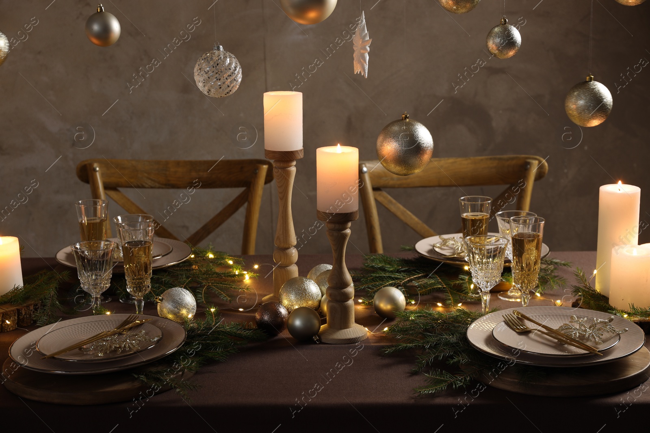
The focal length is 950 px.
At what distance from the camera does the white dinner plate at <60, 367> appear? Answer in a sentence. The white dinner plate at <60, 367> sits 4.5 ft from the camera.
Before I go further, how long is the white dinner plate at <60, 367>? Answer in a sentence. At its longest, the white dinner plate at <60, 367> measures roughly 0.8 ft.
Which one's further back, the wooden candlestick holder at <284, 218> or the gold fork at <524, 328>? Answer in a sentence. Out of the wooden candlestick holder at <284, 218> and the gold fork at <524, 328>, the one further from the camera is the wooden candlestick holder.
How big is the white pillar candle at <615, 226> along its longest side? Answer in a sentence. At its longest, the white pillar candle at <615, 226> measures roughly 0.6 ft.
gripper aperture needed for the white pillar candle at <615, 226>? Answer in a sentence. The white pillar candle at <615, 226> measures 0.2 ft across.
